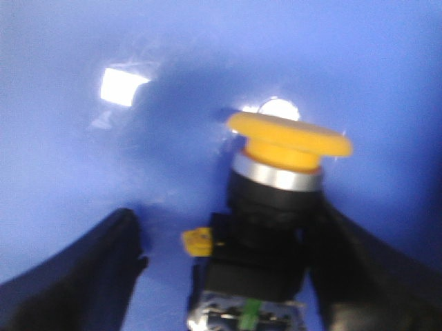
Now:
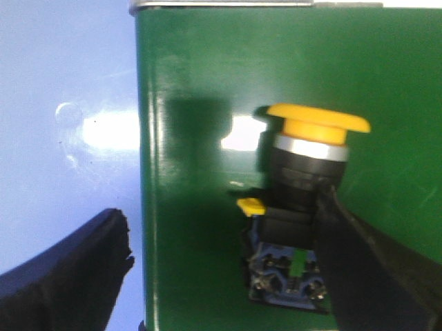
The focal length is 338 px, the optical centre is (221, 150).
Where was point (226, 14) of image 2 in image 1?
out of view
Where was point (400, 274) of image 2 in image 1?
on the gripper
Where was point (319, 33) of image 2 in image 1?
out of view
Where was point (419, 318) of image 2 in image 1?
on the gripper
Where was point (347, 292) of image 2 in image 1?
on the gripper
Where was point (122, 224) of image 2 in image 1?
on the gripper
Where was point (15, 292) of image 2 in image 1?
on the gripper
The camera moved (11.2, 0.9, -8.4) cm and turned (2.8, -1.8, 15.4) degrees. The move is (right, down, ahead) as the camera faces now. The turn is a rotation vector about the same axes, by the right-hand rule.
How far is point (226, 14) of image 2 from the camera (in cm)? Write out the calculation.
Match in image 1: out of view, so can't triangulate
Depth ≈ 14.6 cm
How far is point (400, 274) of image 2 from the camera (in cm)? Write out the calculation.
Match in image 1: it moves with the camera, so can't triangulate
Depth ≈ 7.2 cm
